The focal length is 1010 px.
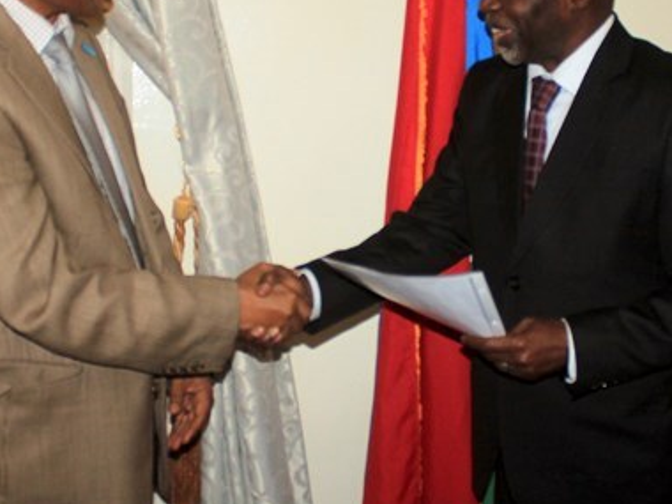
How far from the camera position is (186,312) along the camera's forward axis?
67.4 inches

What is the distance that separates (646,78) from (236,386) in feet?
3.91

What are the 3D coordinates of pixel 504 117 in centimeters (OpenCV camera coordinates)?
(34, -27, 200)

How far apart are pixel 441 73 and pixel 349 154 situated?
0.40 meters

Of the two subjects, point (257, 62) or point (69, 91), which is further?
point (257, 62)

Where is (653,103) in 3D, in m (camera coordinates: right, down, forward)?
(0.56, -0.26, 1.77)

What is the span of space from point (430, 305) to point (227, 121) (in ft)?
2.76

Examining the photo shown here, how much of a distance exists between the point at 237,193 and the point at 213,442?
23.7 inches

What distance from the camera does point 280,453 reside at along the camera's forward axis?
2485mm

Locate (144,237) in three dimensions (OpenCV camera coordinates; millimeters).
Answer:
(-352, -27, 1860)

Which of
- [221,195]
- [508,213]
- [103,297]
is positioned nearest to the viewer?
[103,297]

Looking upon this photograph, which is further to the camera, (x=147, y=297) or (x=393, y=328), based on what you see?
(x=393, y=328)

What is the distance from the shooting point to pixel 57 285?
1.58 meters

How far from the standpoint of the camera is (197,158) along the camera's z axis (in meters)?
2.36

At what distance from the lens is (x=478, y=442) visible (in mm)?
2128

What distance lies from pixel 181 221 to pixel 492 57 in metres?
0.82

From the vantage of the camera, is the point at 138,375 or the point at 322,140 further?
the point at 322,140

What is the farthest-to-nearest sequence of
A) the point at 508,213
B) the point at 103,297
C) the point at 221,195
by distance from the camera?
the point at 221,195
the point at 508,213
the point at 103,297

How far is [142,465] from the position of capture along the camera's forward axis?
1.74 metres

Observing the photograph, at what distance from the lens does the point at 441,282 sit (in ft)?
5.33

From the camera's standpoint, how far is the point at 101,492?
5.52 ft

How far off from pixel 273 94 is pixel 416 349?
73 centimetres

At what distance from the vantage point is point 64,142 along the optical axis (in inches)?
63.8
